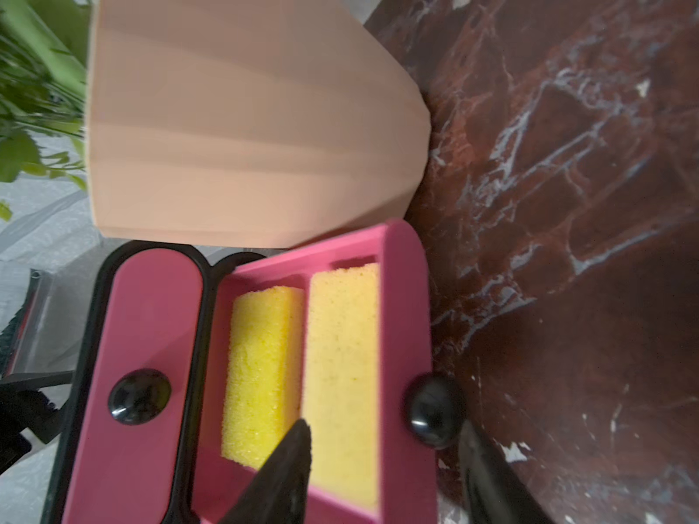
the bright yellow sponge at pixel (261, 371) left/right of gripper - left
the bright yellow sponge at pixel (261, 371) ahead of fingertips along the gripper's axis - 79 mm
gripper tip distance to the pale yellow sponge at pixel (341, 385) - 56 mm
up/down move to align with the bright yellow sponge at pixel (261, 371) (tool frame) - 56 mm down
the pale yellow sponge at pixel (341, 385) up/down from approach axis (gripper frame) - 28 mm down
